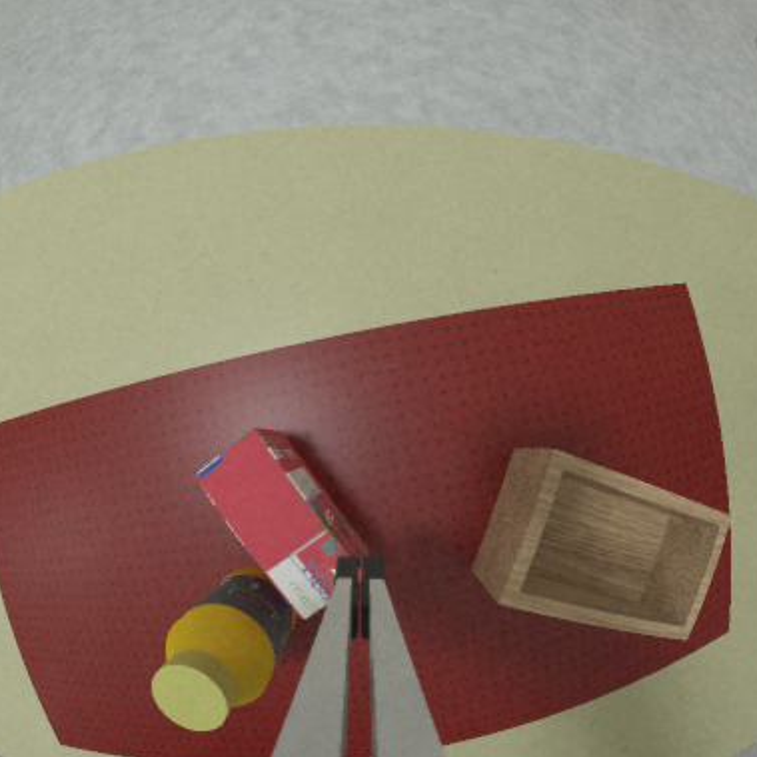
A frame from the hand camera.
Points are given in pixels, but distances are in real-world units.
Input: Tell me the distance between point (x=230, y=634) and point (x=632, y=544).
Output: 22.3 cm
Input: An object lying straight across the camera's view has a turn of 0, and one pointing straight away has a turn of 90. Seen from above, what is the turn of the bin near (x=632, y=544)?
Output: 19°
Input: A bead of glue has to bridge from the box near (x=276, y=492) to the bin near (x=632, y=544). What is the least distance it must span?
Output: 5.9 cm
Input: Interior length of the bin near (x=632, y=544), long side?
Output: 10.8 cm
